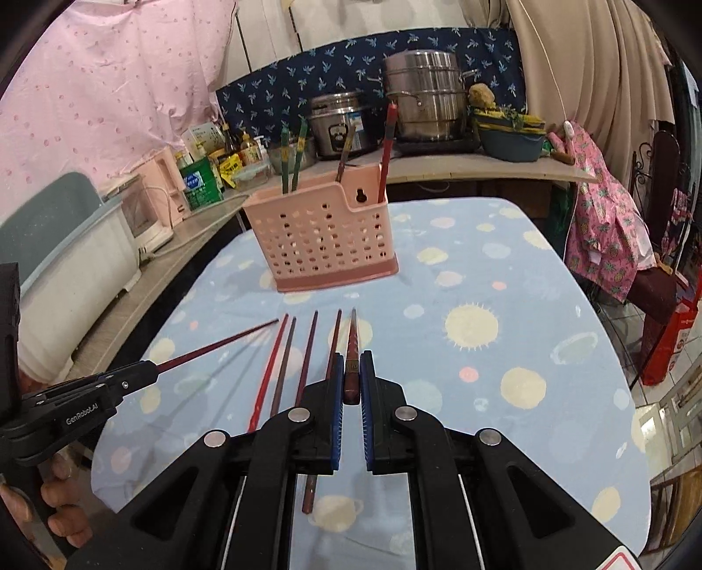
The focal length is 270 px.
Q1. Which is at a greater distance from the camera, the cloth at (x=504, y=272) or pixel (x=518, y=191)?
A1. pixel (x=518, y=191)

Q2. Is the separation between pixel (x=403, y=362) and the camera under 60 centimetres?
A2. yes

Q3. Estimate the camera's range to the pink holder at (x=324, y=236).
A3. It's about 34.4 centimetres away.

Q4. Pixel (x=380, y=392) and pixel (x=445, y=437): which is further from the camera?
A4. Probably pixel (x=380, y=392).

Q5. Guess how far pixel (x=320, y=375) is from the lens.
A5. Around 27.7 centimetres.

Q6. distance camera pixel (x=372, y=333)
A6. The camera is 30.6 centimetres from pixel (x=372, y=333).

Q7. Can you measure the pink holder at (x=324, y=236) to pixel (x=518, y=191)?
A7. 70.0 centimetres

